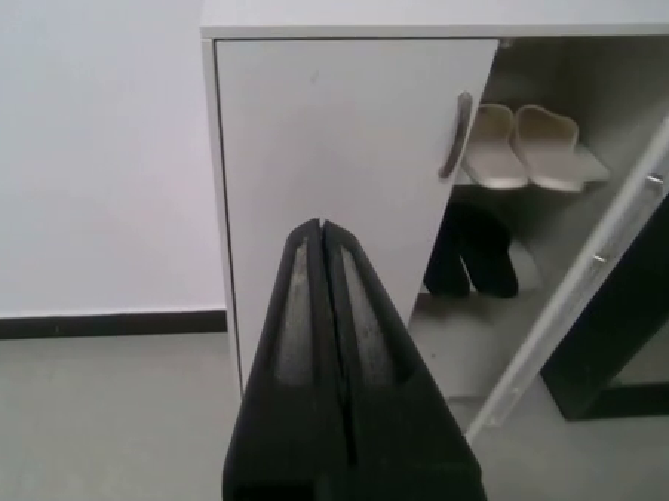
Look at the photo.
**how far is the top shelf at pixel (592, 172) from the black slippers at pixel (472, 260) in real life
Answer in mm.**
204 millimeters

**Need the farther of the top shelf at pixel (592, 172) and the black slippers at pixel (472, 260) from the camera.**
the black slippers

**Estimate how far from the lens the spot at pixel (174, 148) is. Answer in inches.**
27.3 inches

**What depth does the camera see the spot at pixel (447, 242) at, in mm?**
770 millimeters

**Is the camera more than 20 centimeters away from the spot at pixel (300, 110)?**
yes

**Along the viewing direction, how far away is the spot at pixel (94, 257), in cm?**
81.3 centimeters

